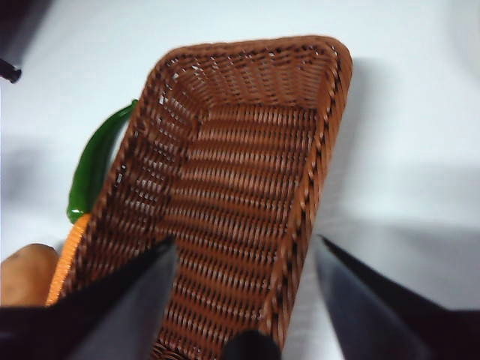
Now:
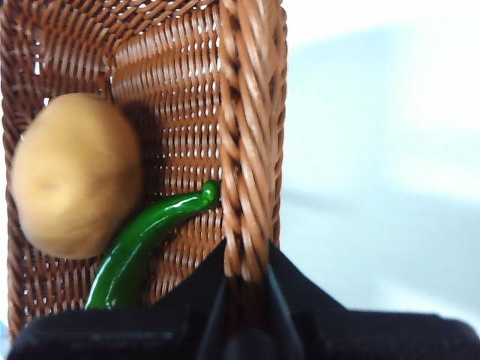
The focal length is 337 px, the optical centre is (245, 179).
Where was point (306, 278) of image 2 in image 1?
on the gripper
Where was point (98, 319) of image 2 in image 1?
on the gripper
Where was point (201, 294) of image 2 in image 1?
on the gripper
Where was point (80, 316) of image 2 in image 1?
on the gripper
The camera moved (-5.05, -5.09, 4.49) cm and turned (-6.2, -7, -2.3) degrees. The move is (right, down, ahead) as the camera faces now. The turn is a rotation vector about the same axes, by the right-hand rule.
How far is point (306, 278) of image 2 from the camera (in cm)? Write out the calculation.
In image 1: it moves with the camera, so can't triangulate
Estimated depth ≈ 9.6 cm
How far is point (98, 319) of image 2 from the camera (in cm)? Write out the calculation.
In image 1: it moves with the camera, so can't triangulate
Estimated depth ≈ 5.6 cm
